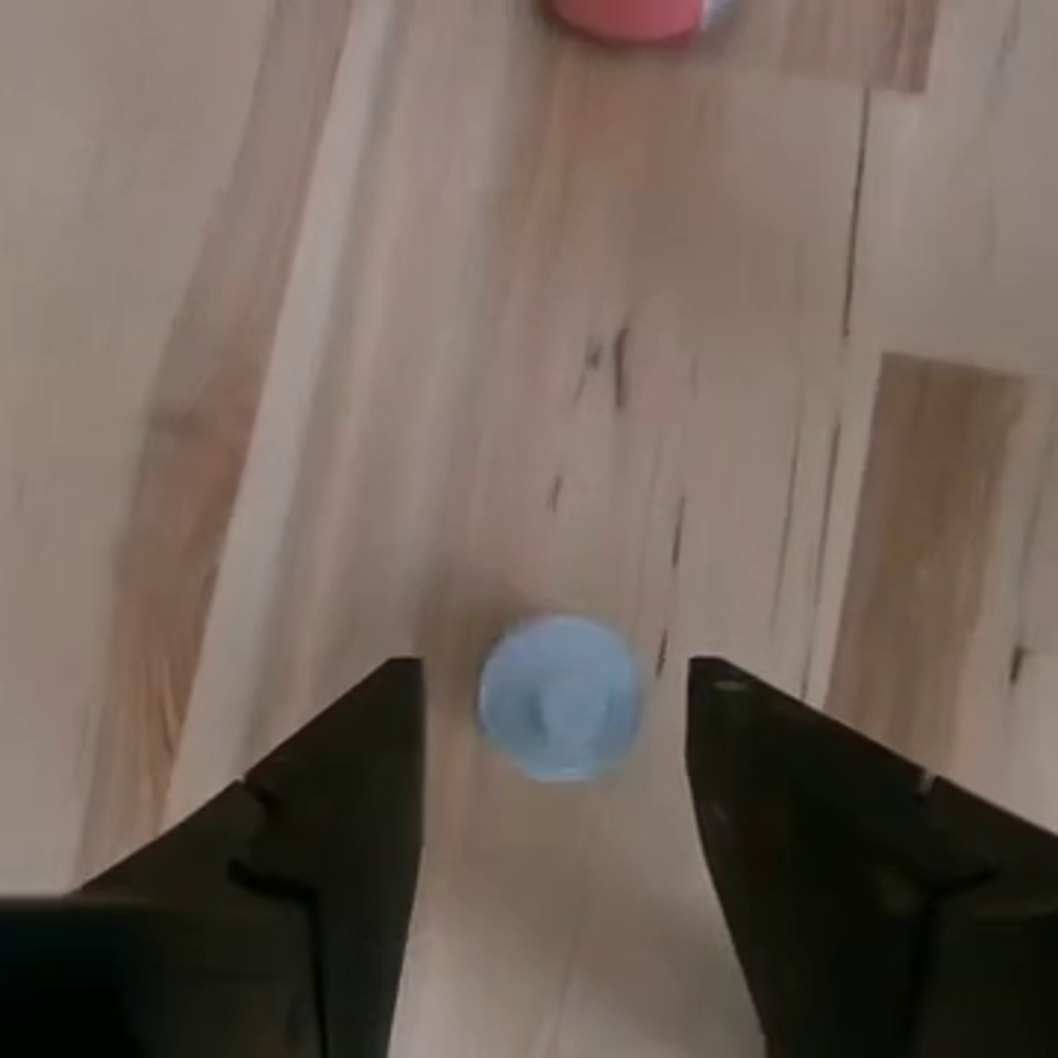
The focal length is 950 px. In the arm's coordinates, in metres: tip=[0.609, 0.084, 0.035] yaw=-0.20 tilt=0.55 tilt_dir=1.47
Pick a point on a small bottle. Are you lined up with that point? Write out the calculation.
Small bottle: at (559, 686)
Where the gripper would land: (565, 694)
Error right in the image ≈ 0.000 m
Error up in the image ≈ 0.001 m
Image right, in the arm's axes = (cos(yaw), sin(yaw)) = (cos(-0.20), sin(-0.20)) = (0.980, -0.199)
Image up, in the arm's axes = (-sin(yaw), cos(yaw)) = (0.199, 0.980)
Move = error right · image right + error up · image up = 0.000 · (0.980, -0.199) + 0.001 · (0.199, 0.980) = (0.000, 0.001) m
Goal = tip + move = (0.609, 0.084) + (0.000, 0.001) = (0.609, 0.085) m
Length of the move = √(0.000² + 0.001²) = 0.001 m
Lined up (within 0.02 m)? 0.001 < 0.02, so yes
